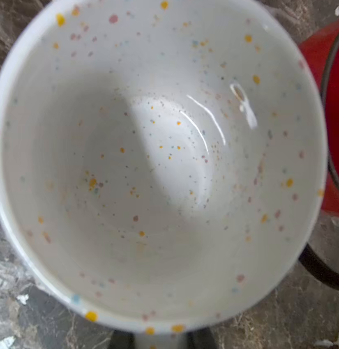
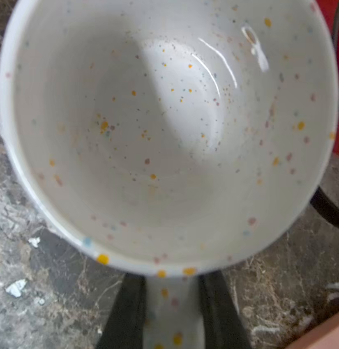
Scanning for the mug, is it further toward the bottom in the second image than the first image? No
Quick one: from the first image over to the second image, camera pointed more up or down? Down
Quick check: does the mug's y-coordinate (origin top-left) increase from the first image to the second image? No
